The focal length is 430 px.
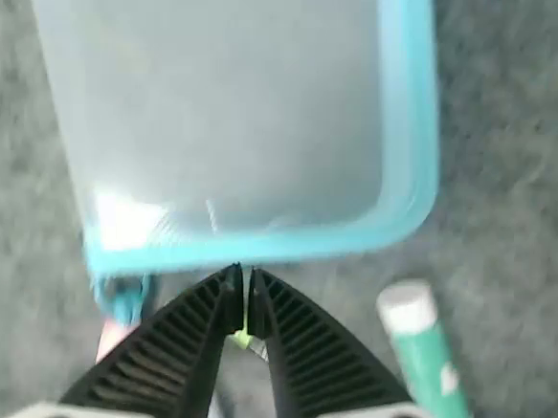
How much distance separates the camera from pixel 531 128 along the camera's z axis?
0.16 meters

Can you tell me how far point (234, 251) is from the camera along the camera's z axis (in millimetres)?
174

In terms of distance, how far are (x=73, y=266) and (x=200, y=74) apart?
0.314 ft

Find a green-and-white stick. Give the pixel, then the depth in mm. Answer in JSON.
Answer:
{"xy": [427, 355], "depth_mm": 160}

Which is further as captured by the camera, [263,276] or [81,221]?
[81,221]

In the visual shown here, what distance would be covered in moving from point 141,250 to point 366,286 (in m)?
0.09

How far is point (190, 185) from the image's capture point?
172 millimetres

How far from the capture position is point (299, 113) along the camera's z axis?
165 mm

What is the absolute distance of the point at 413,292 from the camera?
164 millimetres

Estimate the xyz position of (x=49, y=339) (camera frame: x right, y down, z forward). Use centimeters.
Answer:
(-10.0, 5.7, 18.9)

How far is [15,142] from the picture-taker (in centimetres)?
17.3

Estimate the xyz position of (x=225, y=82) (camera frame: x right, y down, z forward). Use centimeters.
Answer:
(-2.0, -4.8, 16.5)

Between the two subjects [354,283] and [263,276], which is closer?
[263,276]

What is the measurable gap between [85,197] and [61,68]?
50mm

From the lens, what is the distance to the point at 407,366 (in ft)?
0.54

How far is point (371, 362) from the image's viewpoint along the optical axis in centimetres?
9.3

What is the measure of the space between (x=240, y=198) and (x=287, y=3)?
74 millimetres
